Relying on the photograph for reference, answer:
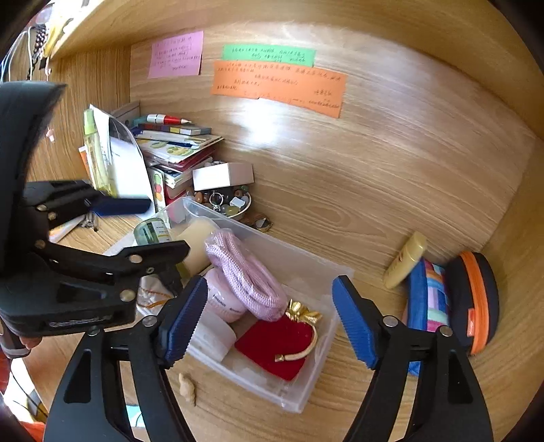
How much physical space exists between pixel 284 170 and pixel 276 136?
0.055 metres

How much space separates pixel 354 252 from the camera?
344mm

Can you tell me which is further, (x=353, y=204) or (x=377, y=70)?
(x=353, y=204)

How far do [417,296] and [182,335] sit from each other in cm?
28.5

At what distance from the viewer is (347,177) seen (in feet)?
0.931

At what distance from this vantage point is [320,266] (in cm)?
23.4

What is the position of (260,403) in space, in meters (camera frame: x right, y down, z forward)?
(-0.008, 0.186, 0.161)

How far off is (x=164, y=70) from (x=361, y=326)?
47.0cm

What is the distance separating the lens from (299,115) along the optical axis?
0.263 meters

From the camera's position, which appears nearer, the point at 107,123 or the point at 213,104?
the point at 107,123

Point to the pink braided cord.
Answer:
(246,275)

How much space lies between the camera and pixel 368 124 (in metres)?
0.229

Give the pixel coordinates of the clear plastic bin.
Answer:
(306, 269)

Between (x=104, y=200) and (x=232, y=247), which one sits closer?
(x=104, y=200)

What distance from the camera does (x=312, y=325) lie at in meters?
0.206

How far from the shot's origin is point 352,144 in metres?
0.255

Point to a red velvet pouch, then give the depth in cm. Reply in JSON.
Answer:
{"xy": [279, 343], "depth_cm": 19.6}

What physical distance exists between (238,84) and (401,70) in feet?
0.767

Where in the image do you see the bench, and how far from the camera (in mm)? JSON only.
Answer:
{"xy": [391, 190], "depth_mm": 263}

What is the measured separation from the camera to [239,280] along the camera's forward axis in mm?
206

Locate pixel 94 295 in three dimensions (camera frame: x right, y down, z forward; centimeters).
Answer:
(-7.9, 3.2, 6.7)
